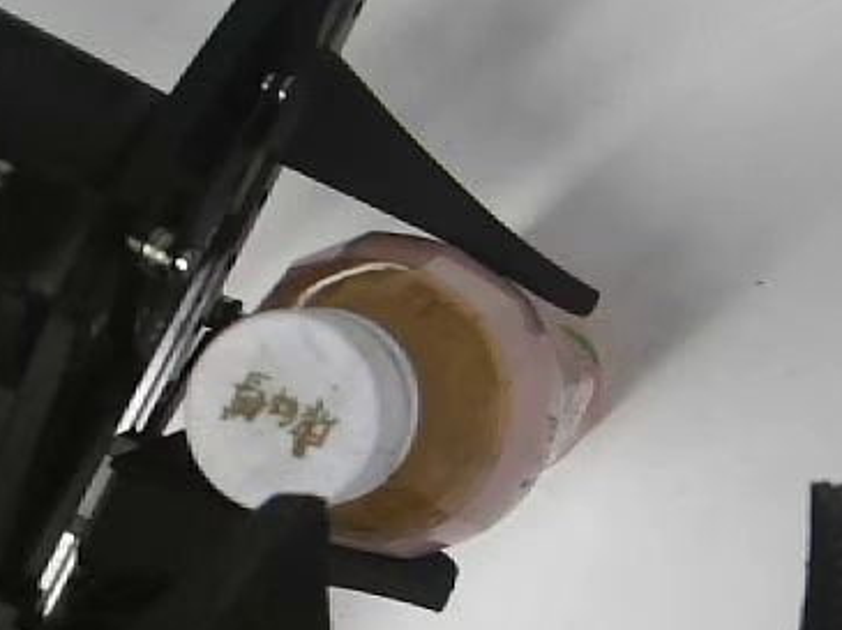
- end effector approach distance the small round white plastic cap at <303, 411>: 4.8 cm
- TCP lateral offset to the small round white plastic cap at <303, 411>: left: 3.8 cm
